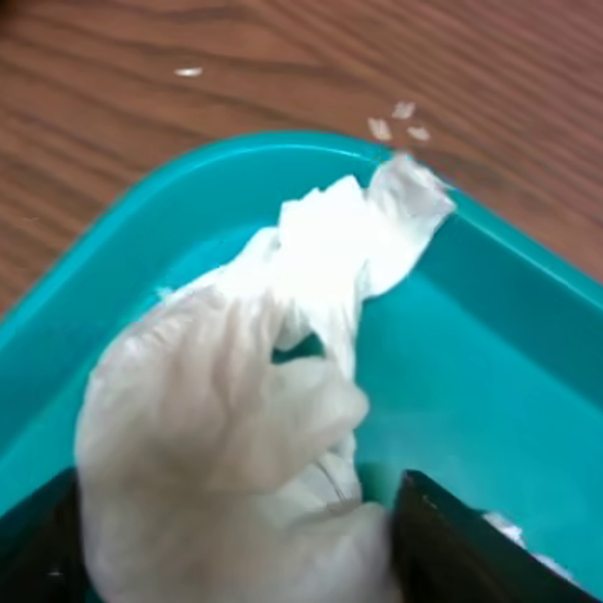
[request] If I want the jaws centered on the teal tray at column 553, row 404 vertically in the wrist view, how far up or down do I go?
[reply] 0.2 centimeters up
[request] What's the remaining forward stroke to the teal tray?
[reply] about 2.5 centimeters
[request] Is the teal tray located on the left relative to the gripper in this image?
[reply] nope
